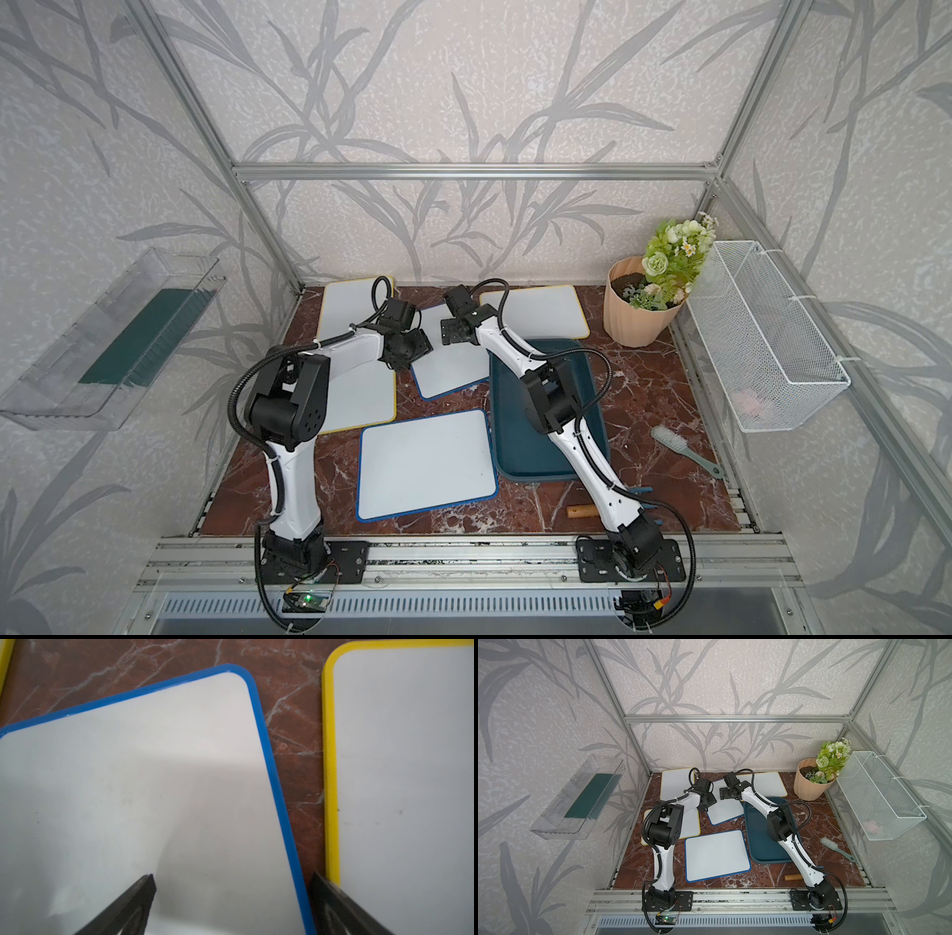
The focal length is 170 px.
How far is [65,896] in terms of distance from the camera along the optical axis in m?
0.111

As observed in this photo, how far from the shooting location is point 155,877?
107 millimetres

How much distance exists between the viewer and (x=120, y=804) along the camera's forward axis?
0.383ft

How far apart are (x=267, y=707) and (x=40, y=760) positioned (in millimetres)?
177

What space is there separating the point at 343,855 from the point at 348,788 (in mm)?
37

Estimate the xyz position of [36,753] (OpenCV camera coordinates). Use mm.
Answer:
(-153, -25, 131)

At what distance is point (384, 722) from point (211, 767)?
11.4 cm

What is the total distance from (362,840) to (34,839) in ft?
0.721

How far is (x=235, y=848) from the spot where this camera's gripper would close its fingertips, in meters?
0.018

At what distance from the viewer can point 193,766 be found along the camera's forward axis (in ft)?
0.379

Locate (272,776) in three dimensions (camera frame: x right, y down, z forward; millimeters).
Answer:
(27, -7, 109)

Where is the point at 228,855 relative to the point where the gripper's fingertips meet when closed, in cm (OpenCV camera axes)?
(-0.2, -1.1, 0.9)

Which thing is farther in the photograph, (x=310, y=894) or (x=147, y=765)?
(x=147, y=765)

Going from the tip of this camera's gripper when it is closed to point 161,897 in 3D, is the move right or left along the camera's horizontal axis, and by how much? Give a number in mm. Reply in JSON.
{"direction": "left", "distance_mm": 45}

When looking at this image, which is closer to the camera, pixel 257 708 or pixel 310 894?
pixel 310 894

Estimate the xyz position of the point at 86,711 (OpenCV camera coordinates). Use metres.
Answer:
(-0.115, -0.056, 0.132)

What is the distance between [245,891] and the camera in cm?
10.0

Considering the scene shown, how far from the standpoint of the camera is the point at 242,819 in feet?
0.351

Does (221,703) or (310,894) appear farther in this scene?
(221,703)

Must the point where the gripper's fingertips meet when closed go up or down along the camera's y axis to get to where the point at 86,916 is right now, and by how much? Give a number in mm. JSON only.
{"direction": "down", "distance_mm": 27}

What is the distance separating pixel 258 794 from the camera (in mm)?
108

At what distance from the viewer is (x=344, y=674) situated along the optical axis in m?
0.110

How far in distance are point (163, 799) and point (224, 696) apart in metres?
0.081

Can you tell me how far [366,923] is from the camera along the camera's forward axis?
6.1 cm

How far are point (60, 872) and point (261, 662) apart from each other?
19.8 centimetres
